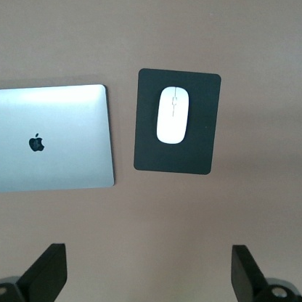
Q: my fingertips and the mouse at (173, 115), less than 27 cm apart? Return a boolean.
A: False
